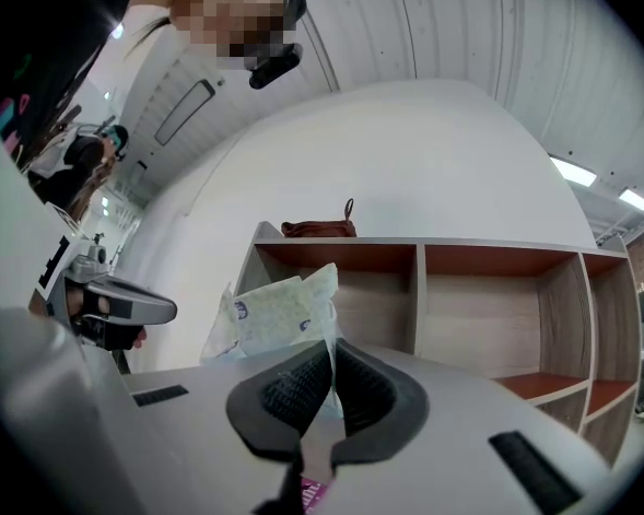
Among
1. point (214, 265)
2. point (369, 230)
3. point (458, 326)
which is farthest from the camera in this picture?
point (214, 265)

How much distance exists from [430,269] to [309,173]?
1.656 ft

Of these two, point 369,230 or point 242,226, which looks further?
point 242,226

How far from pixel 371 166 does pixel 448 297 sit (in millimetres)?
428

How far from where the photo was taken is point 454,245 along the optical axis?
19.1cm

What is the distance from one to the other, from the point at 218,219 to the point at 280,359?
2.712 ft

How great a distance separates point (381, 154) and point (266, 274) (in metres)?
0.510

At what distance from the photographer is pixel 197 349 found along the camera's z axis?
1.529 ft

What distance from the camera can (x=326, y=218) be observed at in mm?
448

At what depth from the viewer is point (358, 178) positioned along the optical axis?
0.465m

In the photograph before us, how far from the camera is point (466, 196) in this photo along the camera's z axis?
0.318 m

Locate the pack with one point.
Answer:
(271, 308)

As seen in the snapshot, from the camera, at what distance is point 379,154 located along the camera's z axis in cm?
47.6

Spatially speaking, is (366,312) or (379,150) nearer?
(366,312)

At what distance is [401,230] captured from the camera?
0.354 metres

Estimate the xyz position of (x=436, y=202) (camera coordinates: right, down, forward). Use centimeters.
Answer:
(28.2, -13.5, 34.4)

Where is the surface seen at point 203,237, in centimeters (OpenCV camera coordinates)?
(-57.1, -9.3, 70.6)

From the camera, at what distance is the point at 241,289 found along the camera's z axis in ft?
1.024
